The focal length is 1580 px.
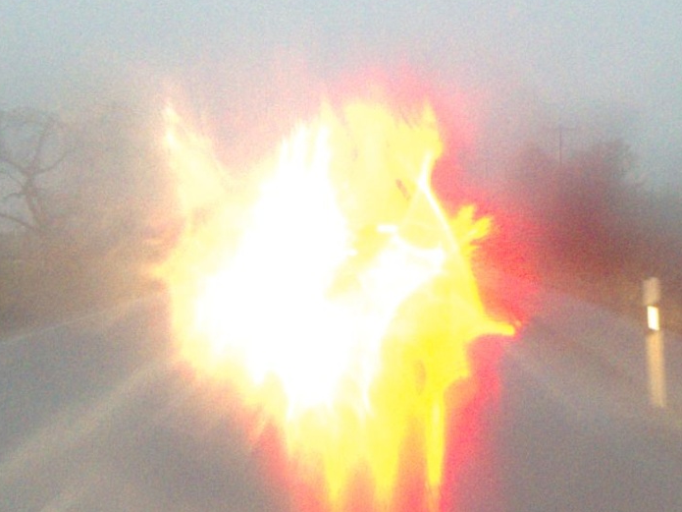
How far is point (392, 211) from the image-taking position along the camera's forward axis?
20.4 meters

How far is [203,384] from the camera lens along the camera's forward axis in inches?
602

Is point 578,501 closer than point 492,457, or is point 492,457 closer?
point 578,501

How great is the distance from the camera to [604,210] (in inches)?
1743

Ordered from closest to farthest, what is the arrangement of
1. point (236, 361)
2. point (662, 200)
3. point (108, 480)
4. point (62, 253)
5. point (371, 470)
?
1. point (108, 480)
2. point (236, 361)
3. point (371, 470)
4. point (662, 200)
5. point (62, 253)

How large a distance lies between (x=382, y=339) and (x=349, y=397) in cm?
82

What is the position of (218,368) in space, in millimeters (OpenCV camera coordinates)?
(-1297, 1129, 16940)

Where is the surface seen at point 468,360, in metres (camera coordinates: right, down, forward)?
(1.64, 1.27, 20.30)

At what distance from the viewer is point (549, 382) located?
15254 mm

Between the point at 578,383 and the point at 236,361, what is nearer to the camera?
the point at 578,383

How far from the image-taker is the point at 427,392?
66.9 ft

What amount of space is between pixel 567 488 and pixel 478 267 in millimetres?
11274

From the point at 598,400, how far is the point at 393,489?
6410 millimetres

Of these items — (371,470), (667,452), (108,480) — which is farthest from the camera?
(371,470)

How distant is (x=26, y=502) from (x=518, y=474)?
130 inches

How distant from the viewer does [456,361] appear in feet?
66.8

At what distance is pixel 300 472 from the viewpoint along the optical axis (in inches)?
383

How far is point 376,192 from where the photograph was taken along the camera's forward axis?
67.5 ft

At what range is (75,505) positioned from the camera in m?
8.69

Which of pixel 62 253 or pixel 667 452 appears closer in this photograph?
pixel 667 452

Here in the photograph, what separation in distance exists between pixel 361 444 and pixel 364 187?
3.15m

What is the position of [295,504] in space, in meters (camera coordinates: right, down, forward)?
(-0.25, 1.31, 8.85)

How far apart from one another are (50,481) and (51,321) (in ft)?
68.1
